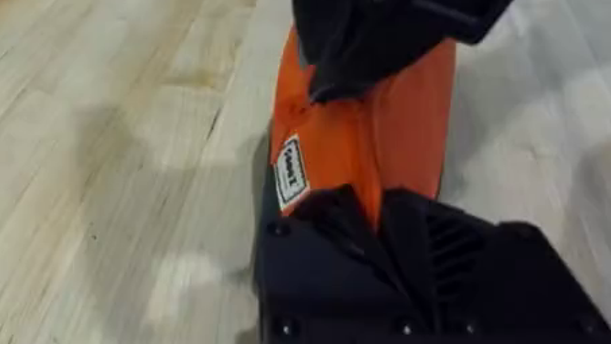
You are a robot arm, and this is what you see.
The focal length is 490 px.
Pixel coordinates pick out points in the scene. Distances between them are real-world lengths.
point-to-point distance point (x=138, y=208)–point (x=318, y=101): 129 millimetres
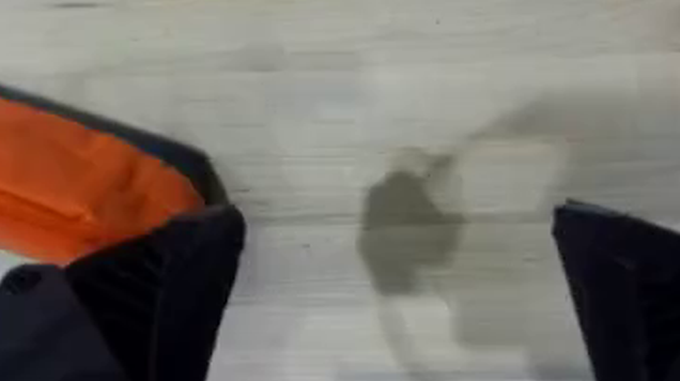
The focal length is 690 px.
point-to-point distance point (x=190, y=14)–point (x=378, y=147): 138 millimetres
